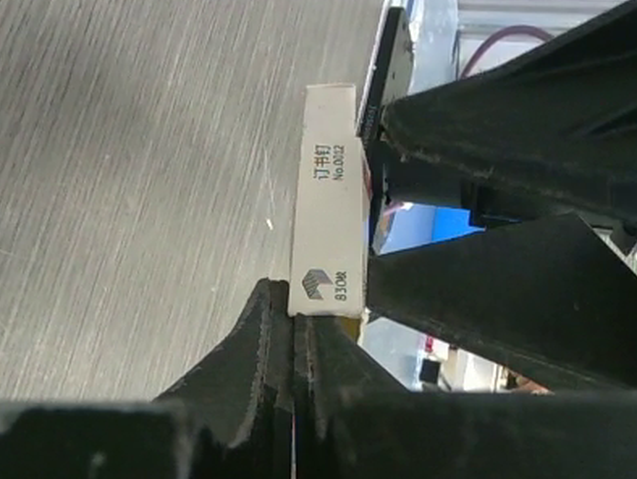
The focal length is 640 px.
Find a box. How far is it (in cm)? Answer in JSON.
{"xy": [332, 196], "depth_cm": 14.4}
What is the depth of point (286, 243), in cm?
30.9
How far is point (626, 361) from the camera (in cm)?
15.3
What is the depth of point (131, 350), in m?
0.19
